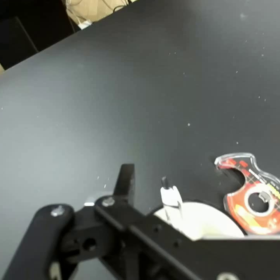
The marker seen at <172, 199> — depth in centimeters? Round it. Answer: Close to 21 cm.
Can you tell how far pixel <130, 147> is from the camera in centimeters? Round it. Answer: 33 cm or so.
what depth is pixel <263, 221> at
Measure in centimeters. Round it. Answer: 27 cm or so.
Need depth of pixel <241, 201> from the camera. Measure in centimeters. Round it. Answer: 28 cm from the camera.
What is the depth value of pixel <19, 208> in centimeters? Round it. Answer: It's 31 cm away.
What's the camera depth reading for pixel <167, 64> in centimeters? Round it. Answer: About 37 cm.
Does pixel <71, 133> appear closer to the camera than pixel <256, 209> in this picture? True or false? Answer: False
